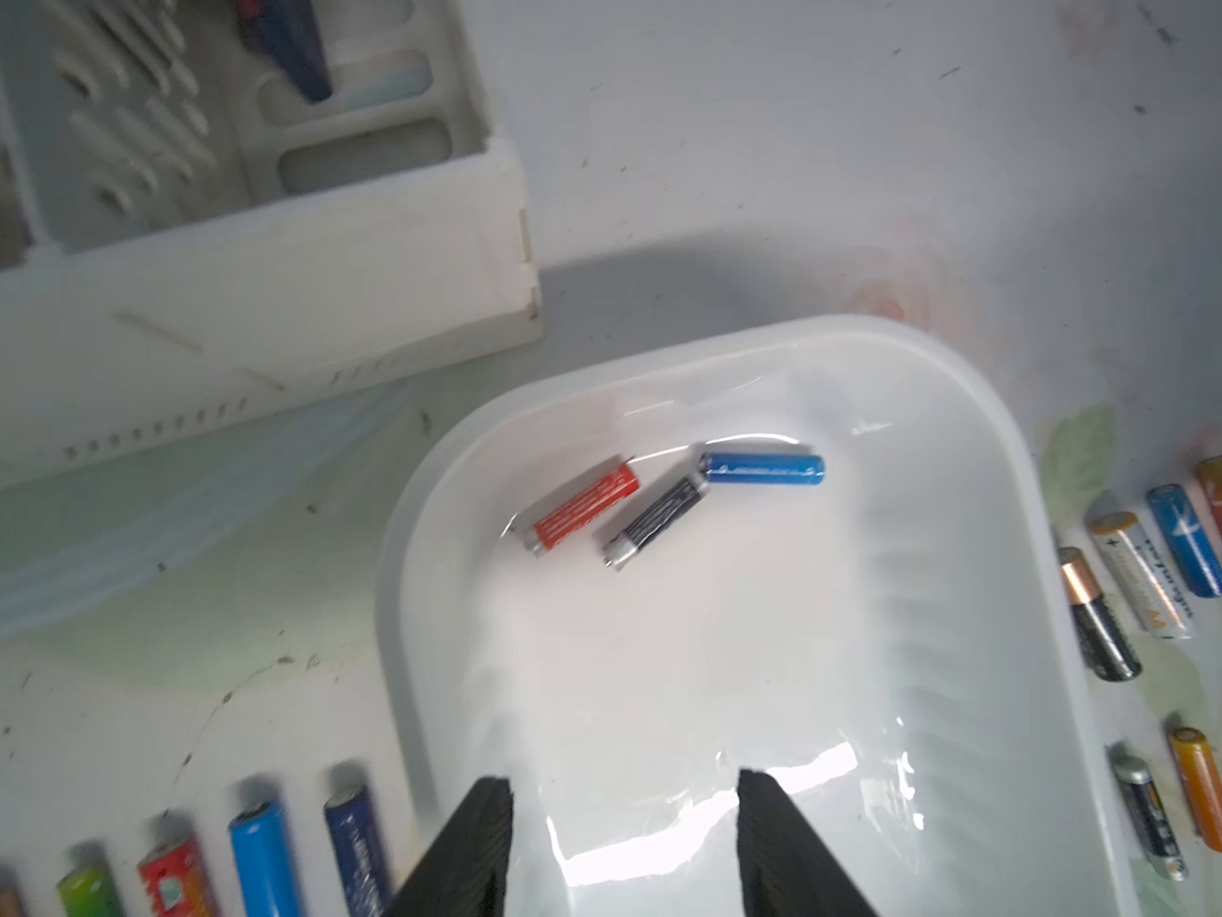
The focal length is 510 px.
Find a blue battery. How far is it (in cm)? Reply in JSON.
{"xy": [1171, 507], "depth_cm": 19.9}
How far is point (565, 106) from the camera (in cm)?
18.2
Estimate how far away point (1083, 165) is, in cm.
20.3
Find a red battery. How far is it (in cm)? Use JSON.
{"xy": [173, 873], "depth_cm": 15.7}
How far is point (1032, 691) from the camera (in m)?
0.136
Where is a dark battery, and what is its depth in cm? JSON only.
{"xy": [346, 810], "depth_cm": 16.1}
